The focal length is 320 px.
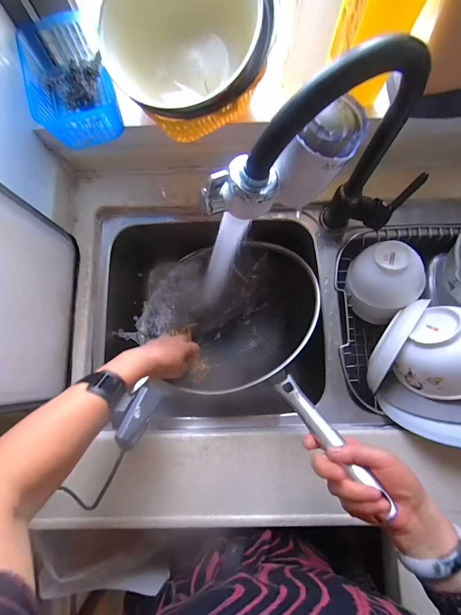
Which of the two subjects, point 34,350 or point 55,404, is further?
point 34,350

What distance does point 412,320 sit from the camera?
473mm

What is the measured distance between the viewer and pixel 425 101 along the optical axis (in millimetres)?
497

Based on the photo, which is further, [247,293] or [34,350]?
[247,293]

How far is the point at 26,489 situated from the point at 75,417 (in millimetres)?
73

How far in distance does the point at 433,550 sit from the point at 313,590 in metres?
0.140

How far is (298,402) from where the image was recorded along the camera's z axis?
41.5cm

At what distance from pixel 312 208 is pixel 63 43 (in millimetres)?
474

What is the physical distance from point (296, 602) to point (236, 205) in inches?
13.10

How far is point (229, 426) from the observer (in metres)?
0.505

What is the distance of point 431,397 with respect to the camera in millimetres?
455

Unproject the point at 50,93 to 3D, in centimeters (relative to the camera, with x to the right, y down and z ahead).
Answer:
(-27.8, -33.0, 48.7)

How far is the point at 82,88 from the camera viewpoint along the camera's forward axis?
1.565ft

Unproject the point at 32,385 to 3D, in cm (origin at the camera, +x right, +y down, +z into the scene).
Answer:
(-27.4, 10.8, 43.7)

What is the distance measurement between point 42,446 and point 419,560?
37.9 cm

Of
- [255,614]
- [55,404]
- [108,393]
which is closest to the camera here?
[255,614]

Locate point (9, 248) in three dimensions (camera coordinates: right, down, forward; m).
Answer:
(-0.283, -0.075, 0.406)

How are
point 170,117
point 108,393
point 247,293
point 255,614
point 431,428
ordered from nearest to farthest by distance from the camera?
point 255,614, point 108,393, point 170,117, point 431,428, point 247,293

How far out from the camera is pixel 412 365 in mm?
457

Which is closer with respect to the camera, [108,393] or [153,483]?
[108,393]

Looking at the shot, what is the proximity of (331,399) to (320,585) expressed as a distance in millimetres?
285

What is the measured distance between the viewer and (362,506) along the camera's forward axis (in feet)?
1.006

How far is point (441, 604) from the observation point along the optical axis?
306 millimetres
